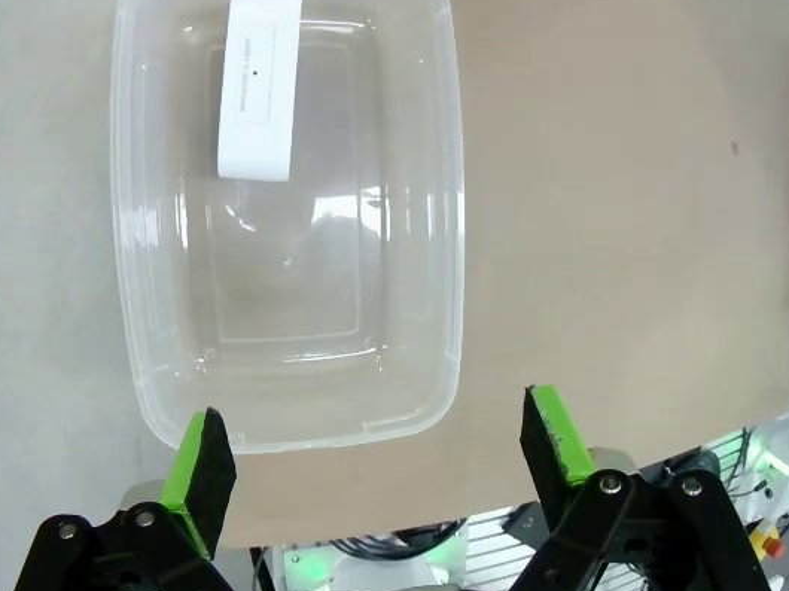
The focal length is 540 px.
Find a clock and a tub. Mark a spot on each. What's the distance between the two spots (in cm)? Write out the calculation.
Clock: at (259, 81), depth ~ 32.7 cm
Tub: at (444, 194), depth ~ 33.8 cm
Difference in the image plane ~ 13.8 cm
Depth difference = 33.8 - 32.7 = 1.1 cm
Total distance = sqrt(difference in the image plane**2 + depth difference**2) = sqrt(13.8**2 + 1.1**2) = 13.8 cm
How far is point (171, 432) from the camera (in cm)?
32.9
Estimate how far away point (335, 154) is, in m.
0.419
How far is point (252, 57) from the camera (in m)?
0.323
